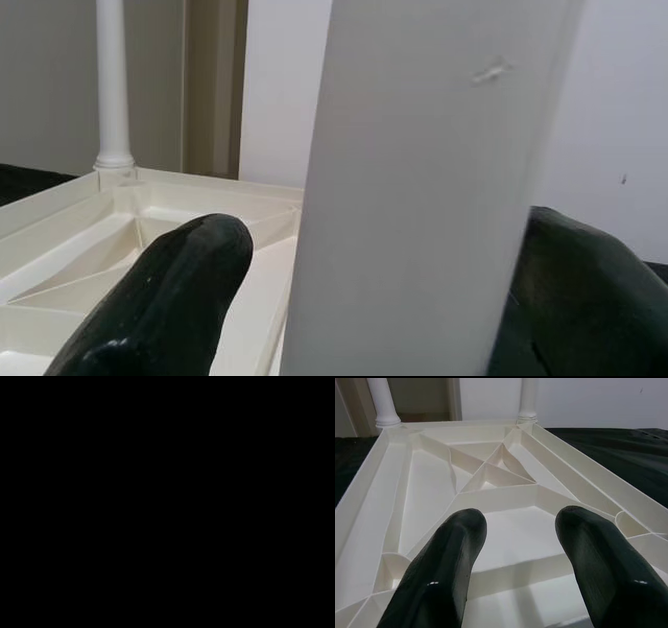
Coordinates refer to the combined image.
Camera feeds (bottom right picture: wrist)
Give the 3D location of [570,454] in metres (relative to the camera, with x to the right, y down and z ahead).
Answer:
(0.117, -0.081, 0.364)

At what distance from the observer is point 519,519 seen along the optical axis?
259 mm

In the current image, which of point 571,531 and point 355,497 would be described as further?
point 355,497

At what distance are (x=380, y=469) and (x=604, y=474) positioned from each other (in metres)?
0.32

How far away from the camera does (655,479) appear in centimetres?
34.2

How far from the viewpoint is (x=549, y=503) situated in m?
0.27

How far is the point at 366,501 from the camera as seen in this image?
0.770ft

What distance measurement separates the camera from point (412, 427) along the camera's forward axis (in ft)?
1.40

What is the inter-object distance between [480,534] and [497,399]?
48.4 cm

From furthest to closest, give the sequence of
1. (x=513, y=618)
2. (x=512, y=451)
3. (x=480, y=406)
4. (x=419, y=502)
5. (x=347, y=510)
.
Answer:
(x=480, y=406) → (x=512, y=451) → (x=419, y=502) → (x=347, y=510) → (x=513, y=618)

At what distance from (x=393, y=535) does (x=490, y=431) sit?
0.32 meters

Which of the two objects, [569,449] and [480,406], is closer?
[569,449]

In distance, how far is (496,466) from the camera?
298mm

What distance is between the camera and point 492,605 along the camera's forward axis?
0.511ft

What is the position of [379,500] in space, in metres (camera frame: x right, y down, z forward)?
(-0.141, -0.001, 0.240)

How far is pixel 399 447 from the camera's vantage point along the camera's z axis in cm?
38.0

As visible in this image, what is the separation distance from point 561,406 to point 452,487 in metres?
0.41
